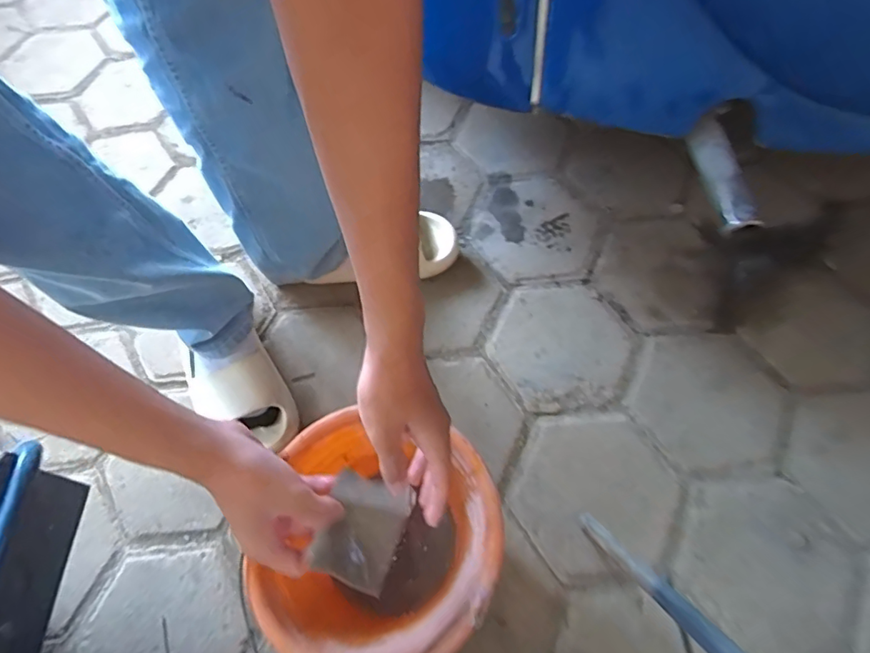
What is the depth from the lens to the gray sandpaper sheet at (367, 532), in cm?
43.6
